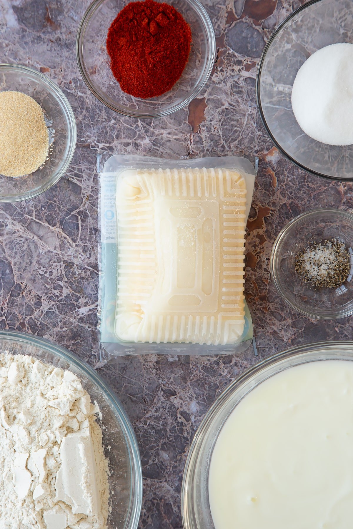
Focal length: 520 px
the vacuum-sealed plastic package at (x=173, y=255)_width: 10.4 centimeters
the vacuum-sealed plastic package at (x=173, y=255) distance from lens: 37.0 centimeters
